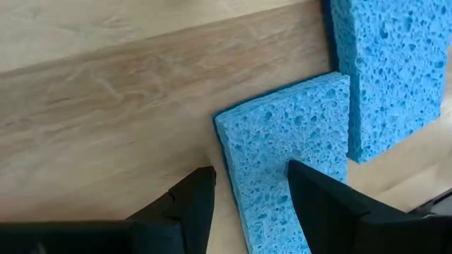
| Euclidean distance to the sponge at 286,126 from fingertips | 2.8 cm |
